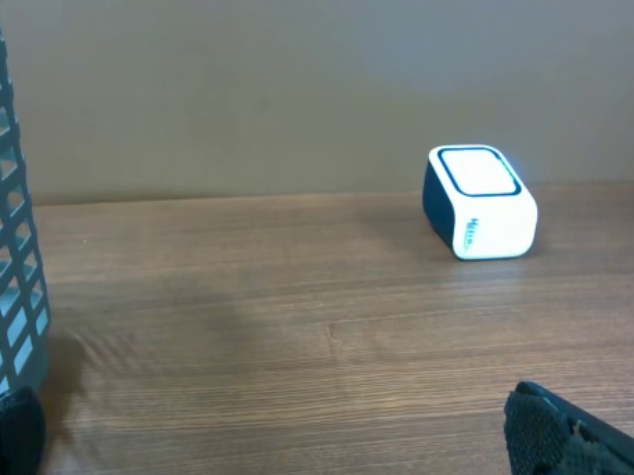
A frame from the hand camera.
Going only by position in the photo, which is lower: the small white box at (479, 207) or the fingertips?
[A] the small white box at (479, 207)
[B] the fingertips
[B] the fingertips
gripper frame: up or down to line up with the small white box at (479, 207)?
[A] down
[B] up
[A] down
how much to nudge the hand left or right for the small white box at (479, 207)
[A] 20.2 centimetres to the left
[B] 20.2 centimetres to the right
[B] 20.2 centimetres to the right
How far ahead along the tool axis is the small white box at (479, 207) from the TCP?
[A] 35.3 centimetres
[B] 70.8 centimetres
[A] 35.3 centimetres
